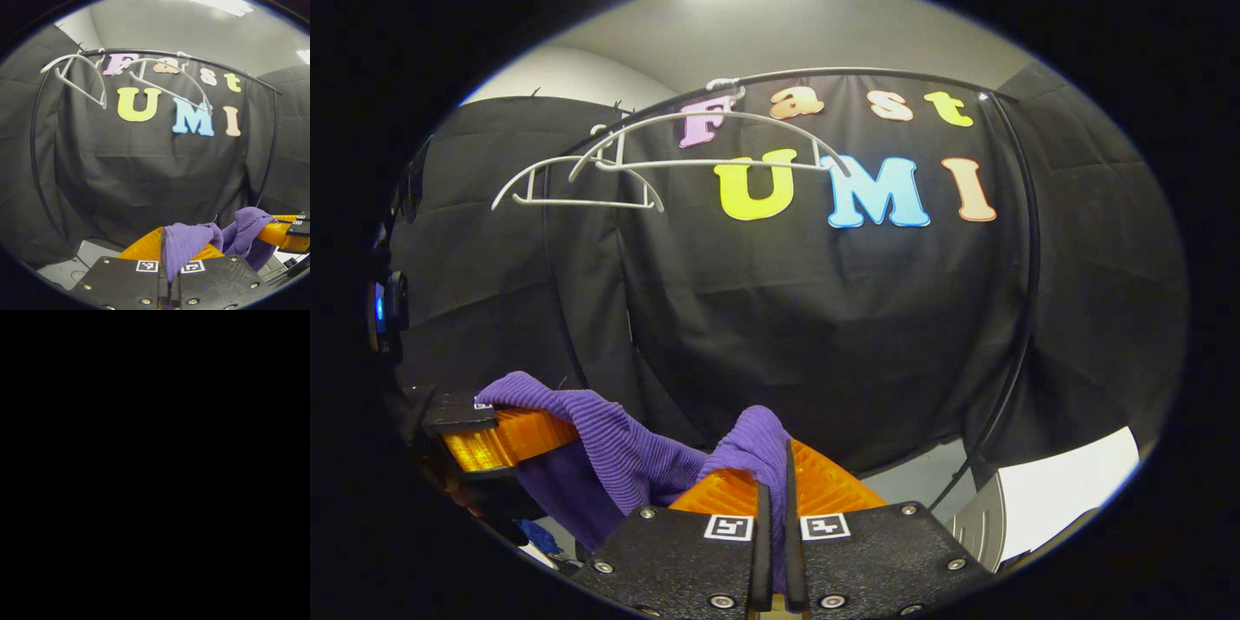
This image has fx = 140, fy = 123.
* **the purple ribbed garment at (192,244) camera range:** 3 inches
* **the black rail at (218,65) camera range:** 13 inches
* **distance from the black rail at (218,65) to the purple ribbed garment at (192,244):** 21 inches
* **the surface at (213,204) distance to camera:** 33 inches
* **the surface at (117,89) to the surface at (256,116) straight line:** 44 inches
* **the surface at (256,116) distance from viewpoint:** 33 inches
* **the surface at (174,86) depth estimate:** 36 inches
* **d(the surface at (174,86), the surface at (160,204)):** 38 inches
